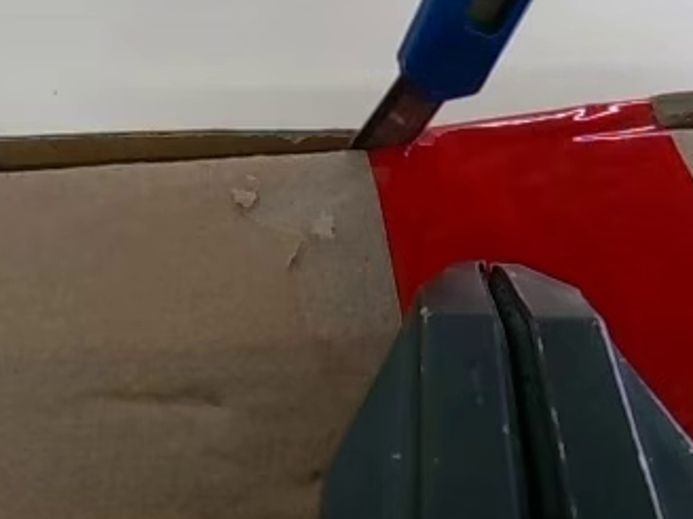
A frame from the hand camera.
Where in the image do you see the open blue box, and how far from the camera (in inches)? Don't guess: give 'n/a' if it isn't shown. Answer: n/a
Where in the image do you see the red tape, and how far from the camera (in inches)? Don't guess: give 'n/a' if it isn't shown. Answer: (x=596, y=260), 4.3 inches
